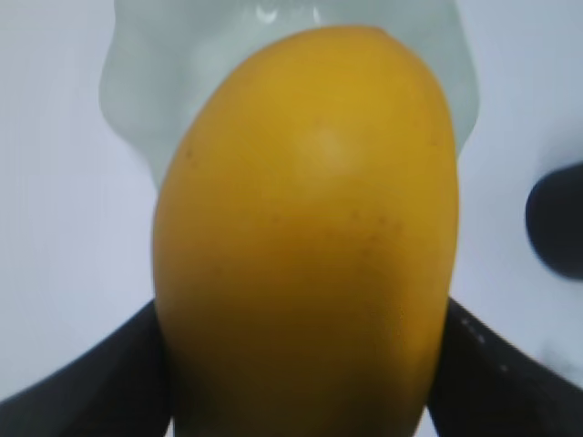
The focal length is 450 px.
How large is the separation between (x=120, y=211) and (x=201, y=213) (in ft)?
0.65

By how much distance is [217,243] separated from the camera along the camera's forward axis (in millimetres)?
85

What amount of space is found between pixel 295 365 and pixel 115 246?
205mm

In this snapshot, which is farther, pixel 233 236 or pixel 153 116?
pixel 153 116

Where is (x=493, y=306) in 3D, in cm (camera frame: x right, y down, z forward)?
(13.1, 6.7, 29.3)

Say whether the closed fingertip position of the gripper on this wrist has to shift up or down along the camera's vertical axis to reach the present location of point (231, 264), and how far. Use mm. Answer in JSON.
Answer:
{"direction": "up", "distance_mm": 20}

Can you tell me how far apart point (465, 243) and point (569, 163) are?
0.316 feet

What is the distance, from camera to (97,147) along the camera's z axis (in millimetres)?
269

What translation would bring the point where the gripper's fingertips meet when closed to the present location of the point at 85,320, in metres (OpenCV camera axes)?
(-0.120, 0.034, 0.136)

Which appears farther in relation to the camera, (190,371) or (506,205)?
(506,205)

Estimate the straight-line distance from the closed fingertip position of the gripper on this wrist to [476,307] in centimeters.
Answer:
21.0

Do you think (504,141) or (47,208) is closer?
(47,208)

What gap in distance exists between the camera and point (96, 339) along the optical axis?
0.26 metres

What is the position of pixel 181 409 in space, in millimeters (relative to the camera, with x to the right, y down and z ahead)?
(-24, 45, 99)

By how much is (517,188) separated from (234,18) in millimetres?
217

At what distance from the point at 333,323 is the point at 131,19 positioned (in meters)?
0.26

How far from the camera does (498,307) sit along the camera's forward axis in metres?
0.29

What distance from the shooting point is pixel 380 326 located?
87 millimetres

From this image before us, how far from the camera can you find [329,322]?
8.5 centimetres

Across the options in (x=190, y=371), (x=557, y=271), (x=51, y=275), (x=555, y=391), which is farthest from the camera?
(x=557, y=271)

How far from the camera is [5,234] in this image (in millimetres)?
256

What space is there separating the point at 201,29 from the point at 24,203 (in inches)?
5.74

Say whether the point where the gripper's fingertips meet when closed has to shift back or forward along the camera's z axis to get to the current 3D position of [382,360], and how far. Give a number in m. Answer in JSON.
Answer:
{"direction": "back", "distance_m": 0.031}

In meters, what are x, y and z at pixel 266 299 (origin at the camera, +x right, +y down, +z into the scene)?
(-0.005, 0.018, 0.084)

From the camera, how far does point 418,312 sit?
9.2cm

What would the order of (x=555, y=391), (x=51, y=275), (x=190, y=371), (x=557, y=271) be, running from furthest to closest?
(x=557, y=271) → (x=51, y=275) → (x=190, y=371) → (x=555, y=391)

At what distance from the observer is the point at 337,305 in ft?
0.28
